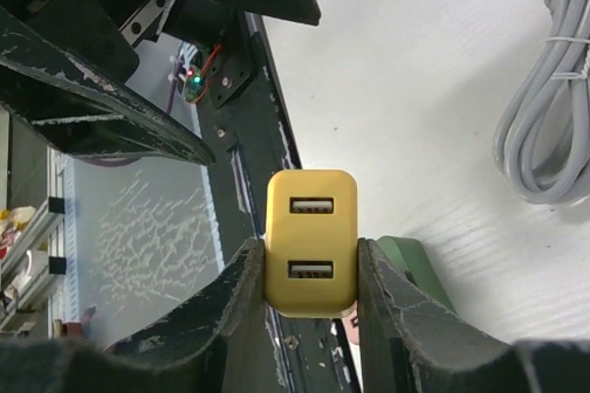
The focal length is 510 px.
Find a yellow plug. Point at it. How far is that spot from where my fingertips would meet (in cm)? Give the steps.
Where the fingertips would meet: pixel (311, 248), depth ≈ 15.0 cm
Yellow plug: pixel (311, 242), depth ≈ 13.5 cm
Forward = object depth - fingertip depth = 13.5 - 15.0 = -1.5 cm
Right of the fingertips ≈ 0.0 cm
Down from the fingertips ≈ -0.3 cm
Distance = √(forward² + right² + down²) = √((-1.5)² + 0.0² + (-0.3)²) = 1.5 cm
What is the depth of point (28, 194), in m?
3.985
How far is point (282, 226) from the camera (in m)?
0.136
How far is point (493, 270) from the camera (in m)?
0.305
